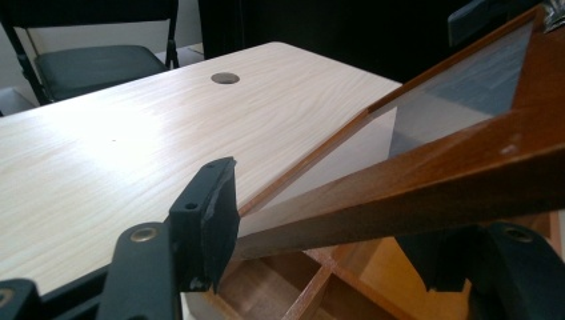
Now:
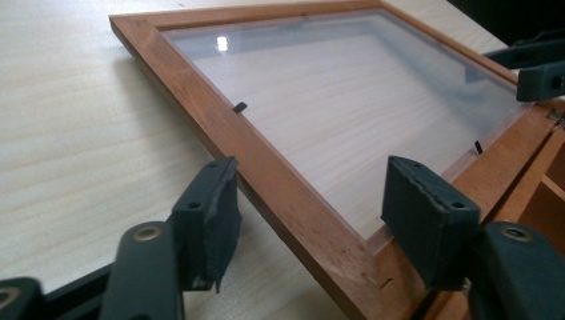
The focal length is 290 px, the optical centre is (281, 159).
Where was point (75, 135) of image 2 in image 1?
[54, 238]
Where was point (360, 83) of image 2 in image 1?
[239, 150]
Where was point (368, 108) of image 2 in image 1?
[243, 166]
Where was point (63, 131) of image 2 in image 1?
[47, 238]
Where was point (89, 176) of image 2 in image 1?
[64, 257]
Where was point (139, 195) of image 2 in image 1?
[92, 259]
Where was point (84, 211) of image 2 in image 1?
[62, 275]
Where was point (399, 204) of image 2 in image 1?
on the gripper
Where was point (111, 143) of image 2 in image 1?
[75, 236]
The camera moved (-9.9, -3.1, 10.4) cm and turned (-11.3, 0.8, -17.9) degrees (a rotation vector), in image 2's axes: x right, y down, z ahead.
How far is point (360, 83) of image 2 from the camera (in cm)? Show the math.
In image 1: (239, 150)
Lens distortion: small
Without the rotation = (239, 150) rotated by (11.3, -0.8, 17.9) degrees = (248, 79)
Shift in x = 248 − 360 = -112 px
Pixels from centre = 248 − 281 = -33 px
Depth = (focal length × move right − pixels from centre × move ahead) / shift = (290 × (-9.9) − (-33) × 10.4) / (-112) = (-2871 − (-343.2)) / (-112) = -2527.8 / (-112) = 22.6 cm
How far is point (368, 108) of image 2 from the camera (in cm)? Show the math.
In image 1: (243, 166)
Lens distortion: small
Without the rotation = (243, 166) rotated by (11.3, -0.8, 17.9) degrees = (247, 96)
Shift in x = 247 − 368 = -121 px
Pixels from centre = 247 − 281 = -34 px
Depth = (focal length × move right − pixels from centre × move ahead) / shift = (290 × (-9.9) − (-34) × 10.4) / (-121) = (-2871 − (-353.6)) / (-121) = -2517.4 / (-121) = 20.8 cm
